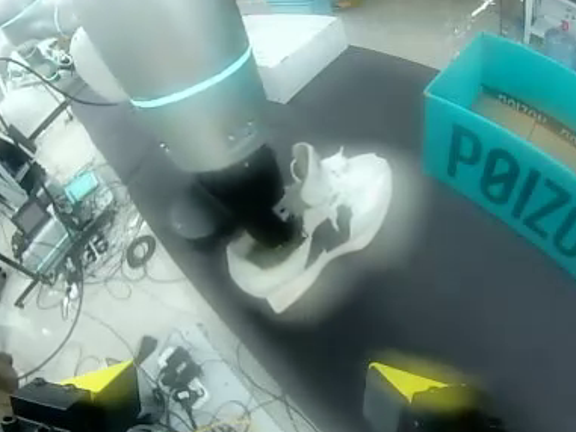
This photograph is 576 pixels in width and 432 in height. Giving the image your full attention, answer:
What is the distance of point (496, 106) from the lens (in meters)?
0.53

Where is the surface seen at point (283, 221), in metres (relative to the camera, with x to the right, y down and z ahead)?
(-0.005, 0.006, 0.340)

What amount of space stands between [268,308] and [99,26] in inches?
15.76

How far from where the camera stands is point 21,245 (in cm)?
153.1

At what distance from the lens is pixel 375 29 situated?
7.816 feet

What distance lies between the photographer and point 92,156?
253.3cm

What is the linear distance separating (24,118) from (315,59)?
4879 mm

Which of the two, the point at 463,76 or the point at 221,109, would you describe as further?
the point at 463,76

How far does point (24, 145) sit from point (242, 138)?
16.097 ft

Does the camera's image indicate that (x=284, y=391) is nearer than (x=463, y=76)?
Yes

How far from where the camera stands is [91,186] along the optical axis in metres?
1.97

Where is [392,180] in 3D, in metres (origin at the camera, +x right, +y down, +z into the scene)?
(0.172, -0.061, 0.506)

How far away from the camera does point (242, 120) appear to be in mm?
221

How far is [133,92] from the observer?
18.1 cm

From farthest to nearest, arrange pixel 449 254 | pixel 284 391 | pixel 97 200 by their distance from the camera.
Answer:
1. pixel 97 200
2. pixel 449 254
3. pixel 284 391

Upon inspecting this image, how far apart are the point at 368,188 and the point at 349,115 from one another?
0.802 feet

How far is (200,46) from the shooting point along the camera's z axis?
0.17 m
